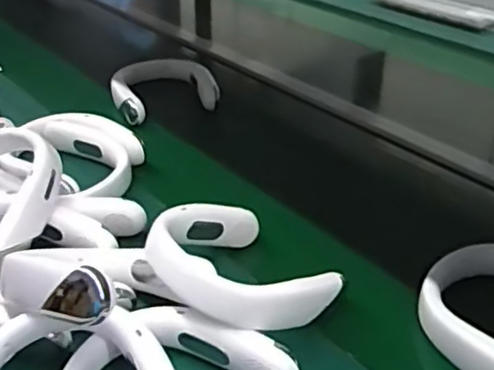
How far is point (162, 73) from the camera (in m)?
1.250
